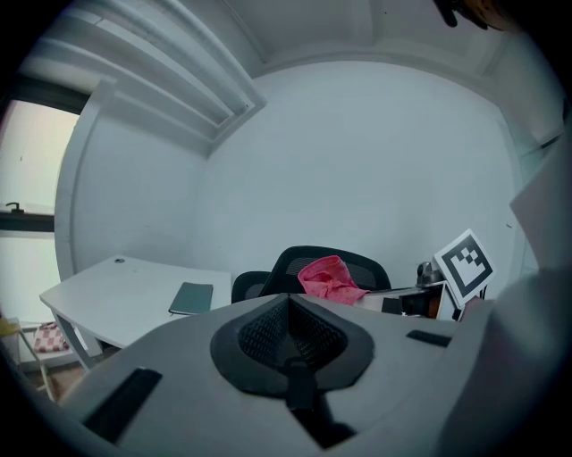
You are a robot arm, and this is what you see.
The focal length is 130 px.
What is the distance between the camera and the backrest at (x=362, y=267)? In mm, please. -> 331
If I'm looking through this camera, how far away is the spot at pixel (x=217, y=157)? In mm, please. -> 978
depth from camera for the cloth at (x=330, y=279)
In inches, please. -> 6.7
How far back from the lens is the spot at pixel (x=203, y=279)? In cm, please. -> 63.6
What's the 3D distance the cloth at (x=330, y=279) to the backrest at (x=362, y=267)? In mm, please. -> 220
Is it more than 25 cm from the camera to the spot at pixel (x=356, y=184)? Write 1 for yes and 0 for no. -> 1
